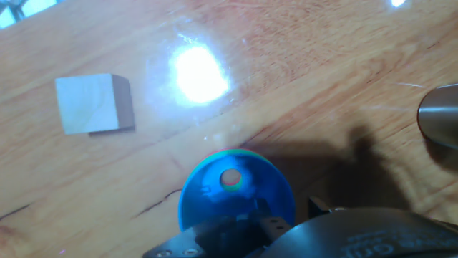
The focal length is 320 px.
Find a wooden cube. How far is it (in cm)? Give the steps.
Pixel: (94, 99)
Opposite edges: (59, 106), (131, 99)
Apparent size = √((131 − 59)² + (106 − 99)²) = 72 px
Physical size ≈ 6.3 cm
Distance from the camera = focal length × physical size ÷ apparent size = 320 × 6.3 ÷ 72 = 28.0 cm
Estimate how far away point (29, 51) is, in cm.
31.8
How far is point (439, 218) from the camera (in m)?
0.351
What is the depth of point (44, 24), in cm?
31.8
